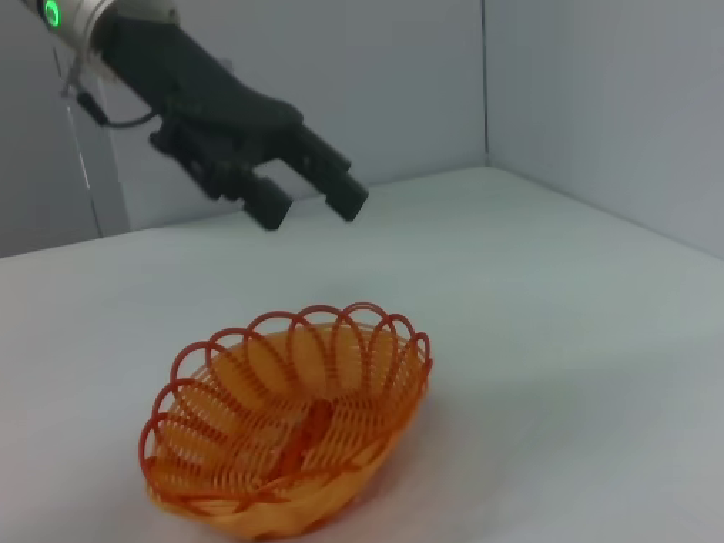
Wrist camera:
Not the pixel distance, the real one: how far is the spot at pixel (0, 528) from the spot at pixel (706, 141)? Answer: 20.7 inches
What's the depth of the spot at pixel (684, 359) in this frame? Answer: 20.2 inches
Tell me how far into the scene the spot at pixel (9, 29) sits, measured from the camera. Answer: 45.7 inches
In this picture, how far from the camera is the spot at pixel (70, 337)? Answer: 24.9 inches
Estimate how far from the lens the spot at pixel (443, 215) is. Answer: 32.0 inches
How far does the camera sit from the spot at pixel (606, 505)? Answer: 15.4 inches
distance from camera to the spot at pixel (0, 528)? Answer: 16.8 inches
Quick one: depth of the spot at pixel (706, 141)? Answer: 25.0 inches
